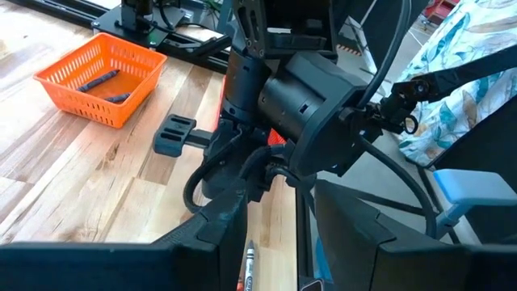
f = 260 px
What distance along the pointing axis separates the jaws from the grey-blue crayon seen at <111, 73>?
13.8 inches.

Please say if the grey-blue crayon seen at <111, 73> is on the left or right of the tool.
Left.

